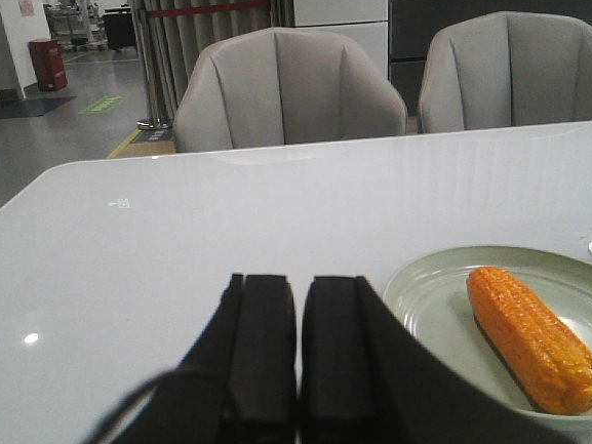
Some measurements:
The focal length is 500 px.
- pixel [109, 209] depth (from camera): 686 mm.
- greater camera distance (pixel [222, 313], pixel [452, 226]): Pixel [452, 226].
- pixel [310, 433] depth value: 77 mm.
